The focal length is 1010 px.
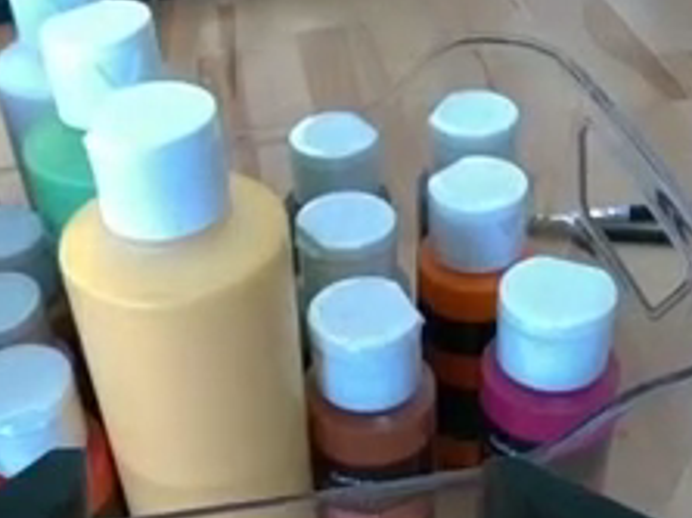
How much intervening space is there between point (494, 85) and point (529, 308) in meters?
0.32

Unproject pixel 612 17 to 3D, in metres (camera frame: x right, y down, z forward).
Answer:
(0.145, -0.134, 0.595)

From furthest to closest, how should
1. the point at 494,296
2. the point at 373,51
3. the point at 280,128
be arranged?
1. the point at 373,51
2. the point at 280,128
3. the point at 494,296

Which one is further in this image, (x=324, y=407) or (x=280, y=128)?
(x=280, y=128)

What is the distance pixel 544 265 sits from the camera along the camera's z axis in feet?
0.84

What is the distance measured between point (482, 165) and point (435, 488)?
0.322 feet

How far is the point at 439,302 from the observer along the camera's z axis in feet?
0.92

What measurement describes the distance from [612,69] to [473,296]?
310mm

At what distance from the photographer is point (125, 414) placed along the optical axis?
8.76 inches

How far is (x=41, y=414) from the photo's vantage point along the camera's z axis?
0.23 metres

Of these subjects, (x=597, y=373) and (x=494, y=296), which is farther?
(x=494, y=296)

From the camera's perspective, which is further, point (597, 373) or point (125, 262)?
point (597, 373)

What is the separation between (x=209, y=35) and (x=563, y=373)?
42.9cm

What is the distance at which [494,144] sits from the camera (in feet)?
0.96

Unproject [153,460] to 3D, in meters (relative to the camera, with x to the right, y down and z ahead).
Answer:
(-0.045, 0.047, 0.227)

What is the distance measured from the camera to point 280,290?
0.700 ft

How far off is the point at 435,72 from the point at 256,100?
0.317 ft

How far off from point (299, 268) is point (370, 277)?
0.03 metres

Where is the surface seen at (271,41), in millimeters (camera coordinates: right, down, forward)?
(-46, -128, 605)

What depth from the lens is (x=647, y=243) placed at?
0.43 meters

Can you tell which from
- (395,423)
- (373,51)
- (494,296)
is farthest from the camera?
(373,51)

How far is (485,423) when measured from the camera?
256mm

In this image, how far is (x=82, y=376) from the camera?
0.882 feet
